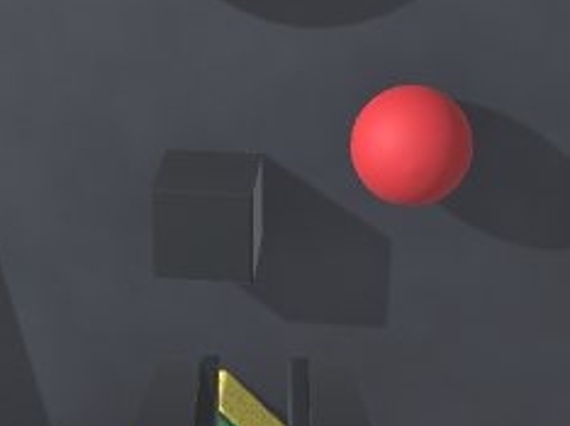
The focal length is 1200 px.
Find the distance between the cube seen at (205, 215) and the spot at pixel (291, 193). Reply in plain English.
Answer: ~4.7 cm
Please tell me the depth of the ball seen at (412, 144) as seen from the camera. Reply in plain English.
Answer: 40.8 cm, roughly.
distance camera the cube seen at (205, 215)
Reply in plain English.
Answer: I'd estimate 43.0 cm.
How far is the spot at pixel (454, 122) from me, looking through this camera? Reply in plain English.
Answer: I'd say 41.4 cm.
Compute the depth of the spot at pixel (291, 193) in camera coordinates. Reply in plain English.
Answer: Approximately 46.5 cm.
Give me the depth of the spot at pixel (203, 142). Reply in plain English.
Answer: 45.8 cm or so.
